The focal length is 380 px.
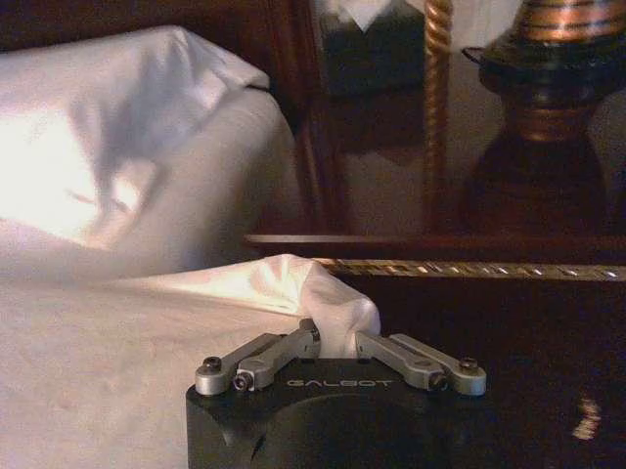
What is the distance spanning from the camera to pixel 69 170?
0.45 meters

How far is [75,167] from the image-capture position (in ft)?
1.47
